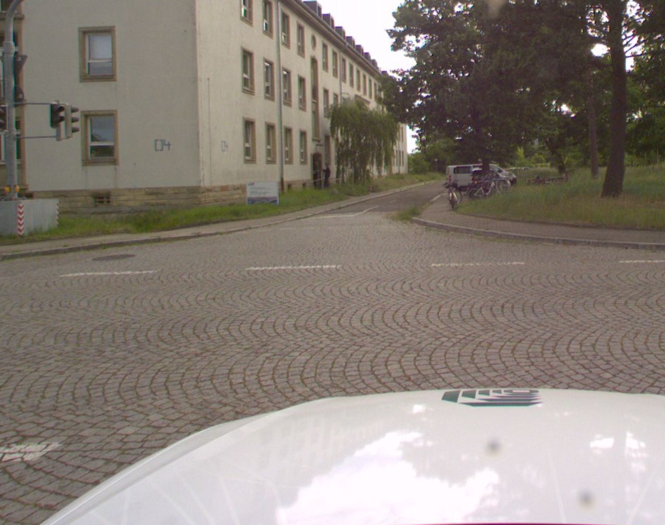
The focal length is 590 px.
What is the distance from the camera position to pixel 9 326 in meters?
7.38

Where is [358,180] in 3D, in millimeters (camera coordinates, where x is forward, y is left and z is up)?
(44556, -2176, 6015)

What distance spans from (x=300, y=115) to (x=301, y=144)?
190 centimetres

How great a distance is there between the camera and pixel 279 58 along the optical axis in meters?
34.7

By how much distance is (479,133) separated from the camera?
30670 mm

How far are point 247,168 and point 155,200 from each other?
5.40m

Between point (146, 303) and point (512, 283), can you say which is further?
point (146, 303)

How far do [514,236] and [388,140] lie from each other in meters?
30.5

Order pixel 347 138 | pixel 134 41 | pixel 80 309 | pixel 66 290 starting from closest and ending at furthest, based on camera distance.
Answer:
pixel 80 309 < pixel 66 290 < pixel 134 41 < pixel 347 138

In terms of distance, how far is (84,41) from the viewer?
2689 centimetres

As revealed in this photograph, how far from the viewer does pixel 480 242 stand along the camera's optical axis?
1196 cm

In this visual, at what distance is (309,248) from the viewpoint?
1247 cm

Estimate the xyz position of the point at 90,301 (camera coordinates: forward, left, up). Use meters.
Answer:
(8.37, 2.79, -0.39)

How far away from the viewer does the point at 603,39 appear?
14890 mm

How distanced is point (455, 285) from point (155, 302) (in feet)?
11.7

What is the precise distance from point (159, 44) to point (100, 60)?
260 cm

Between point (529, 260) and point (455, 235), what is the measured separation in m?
4.39

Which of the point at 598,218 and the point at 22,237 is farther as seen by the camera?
the point at 22,237

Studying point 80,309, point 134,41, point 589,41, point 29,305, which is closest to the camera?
point 80,309

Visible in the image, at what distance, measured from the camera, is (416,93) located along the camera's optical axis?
33.0 meters

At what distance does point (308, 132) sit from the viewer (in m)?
40.6

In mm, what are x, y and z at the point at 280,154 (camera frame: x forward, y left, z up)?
(35439, 2697, 6215)

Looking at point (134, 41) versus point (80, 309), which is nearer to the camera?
point (80, 309)
